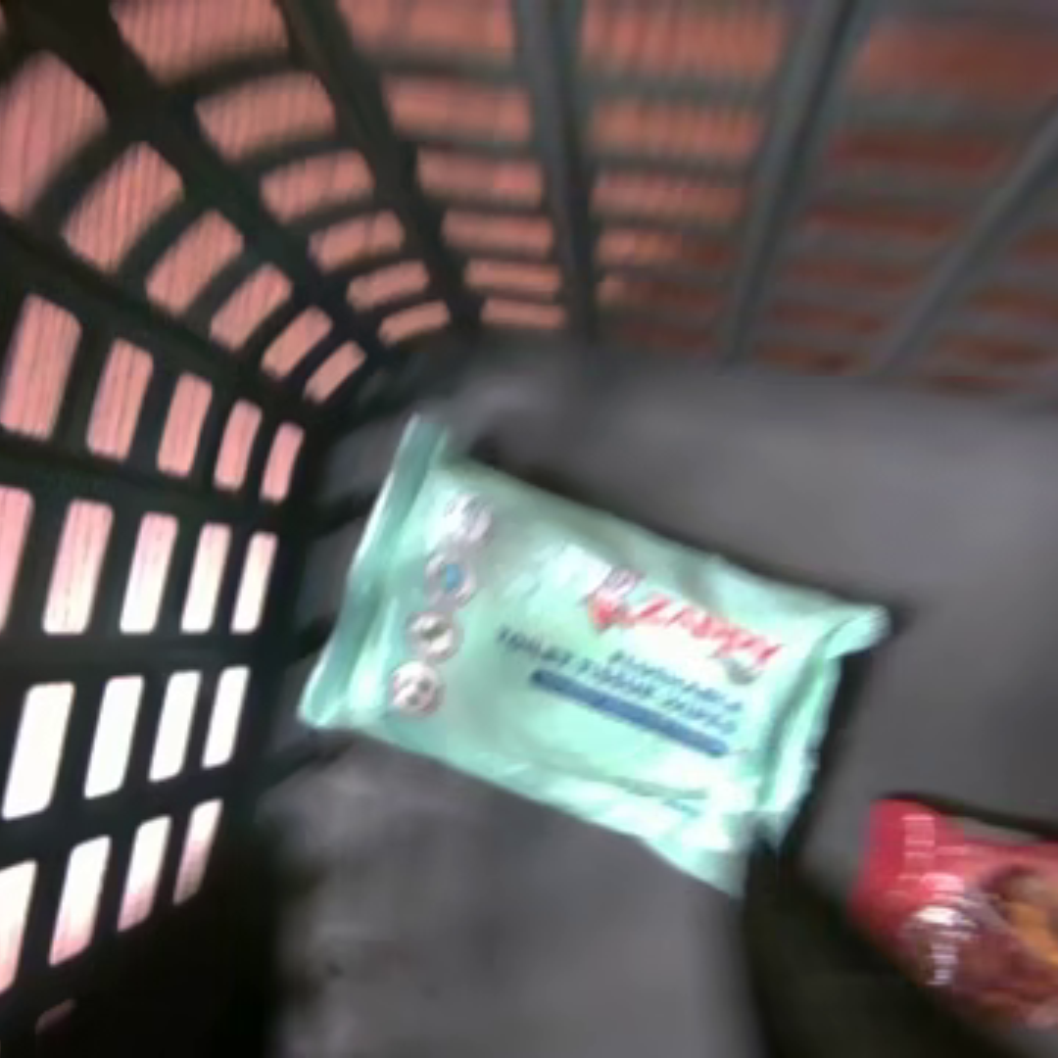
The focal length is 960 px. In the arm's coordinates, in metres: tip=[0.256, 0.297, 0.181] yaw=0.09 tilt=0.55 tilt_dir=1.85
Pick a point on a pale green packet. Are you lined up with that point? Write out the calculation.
Pale green packet: pixel (556, 650)
Where the gripper would land: (562, 716)
Gap right in the image ≈ -0.001 m
Gap up in the image ≈ 0.017 m
Image right, in the arm's axes = (cos(yaw), sin(yaw)) = (cos(0.09), sin(0.09)) = (0.996, 0.090)
Image up, in the arm's axes = (-sin(yaw), cos(yaw)) = (-0.090, 0.996)
Move = gap right × image right + gap up × image up = -0.001 × (0.996, 0.090) + 0.017 × (-0.090, 0.996) = (-0.003, 0.017) m
Goal = tip + move = (0.256, 0.297) + (-0.003, 0.017) = (0.253, 0.314) m
Length of the move = √((-0.003)² + 0.017²) = 0.017 m
Lined up (within 0.02 m)? 0.017 < 0.02, so yes
